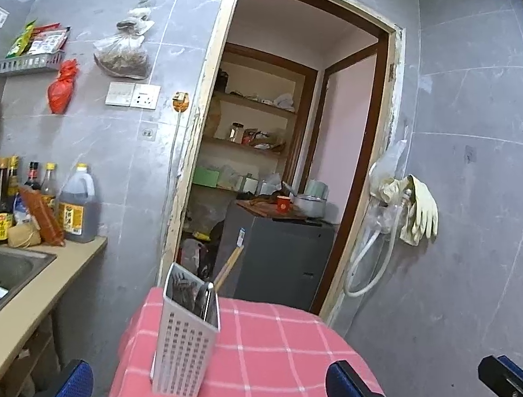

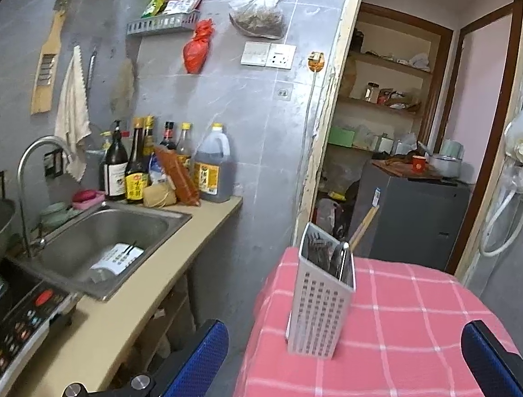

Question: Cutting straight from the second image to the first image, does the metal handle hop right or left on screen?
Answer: left

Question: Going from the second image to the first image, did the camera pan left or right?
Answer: right

